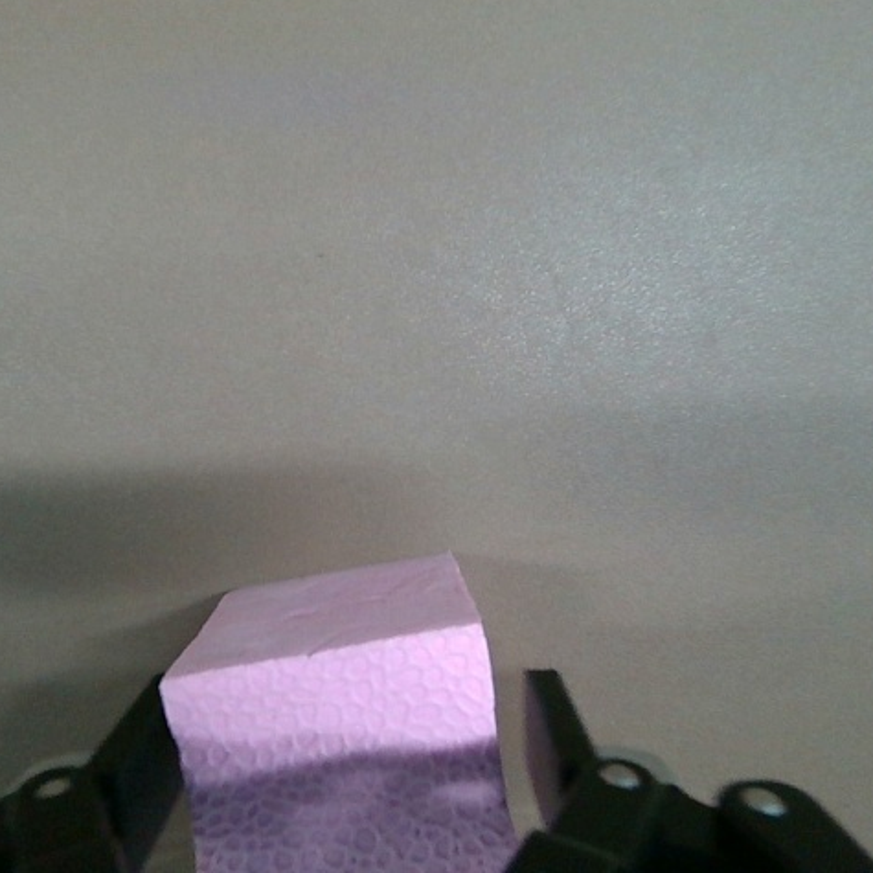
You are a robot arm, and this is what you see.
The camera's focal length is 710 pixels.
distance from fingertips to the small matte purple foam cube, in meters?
It measures 0.039 m.
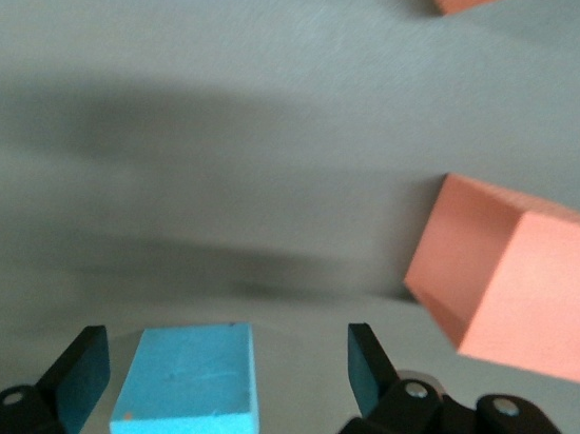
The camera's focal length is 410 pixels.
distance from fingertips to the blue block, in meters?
It measures 0.045 m.
